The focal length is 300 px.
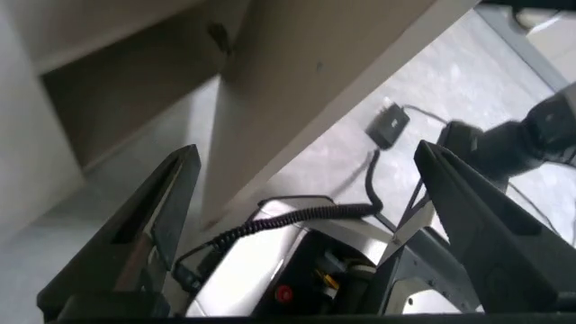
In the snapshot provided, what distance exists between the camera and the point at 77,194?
609 millimetres

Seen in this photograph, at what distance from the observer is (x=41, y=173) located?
1.300 ft

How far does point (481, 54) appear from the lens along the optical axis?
6.350 ft

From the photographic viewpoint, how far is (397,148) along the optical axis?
3.735 ft

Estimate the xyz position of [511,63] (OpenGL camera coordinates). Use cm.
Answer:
(168.7, 77.3, -216.8)

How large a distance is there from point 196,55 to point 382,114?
0.751 meters

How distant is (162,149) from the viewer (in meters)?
0.722

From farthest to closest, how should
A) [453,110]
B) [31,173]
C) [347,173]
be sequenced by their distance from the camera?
[453,110]
[347,173]
[31,173]

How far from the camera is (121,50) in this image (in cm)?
62.2

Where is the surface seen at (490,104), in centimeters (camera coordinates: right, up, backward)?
(120.4, 36.4, -171.6)

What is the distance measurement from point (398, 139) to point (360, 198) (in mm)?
361

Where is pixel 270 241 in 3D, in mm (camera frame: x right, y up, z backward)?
(-29, -127, -489)

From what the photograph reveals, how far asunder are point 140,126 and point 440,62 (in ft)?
5.282

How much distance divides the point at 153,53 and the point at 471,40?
6.897 ft

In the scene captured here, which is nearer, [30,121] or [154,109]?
[30,121]

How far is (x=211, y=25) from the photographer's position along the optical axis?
2.039 feet

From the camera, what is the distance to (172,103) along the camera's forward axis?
639 millimetres

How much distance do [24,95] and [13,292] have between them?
0.445 meters

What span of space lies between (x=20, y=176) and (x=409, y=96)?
4.441 feet

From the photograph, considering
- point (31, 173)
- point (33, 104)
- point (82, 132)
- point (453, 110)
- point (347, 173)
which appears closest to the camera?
point (33, 104)

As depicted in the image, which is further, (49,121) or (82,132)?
(82,132)

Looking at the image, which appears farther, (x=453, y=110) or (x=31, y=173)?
(x=453, y=110)

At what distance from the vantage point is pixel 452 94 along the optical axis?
1.535m
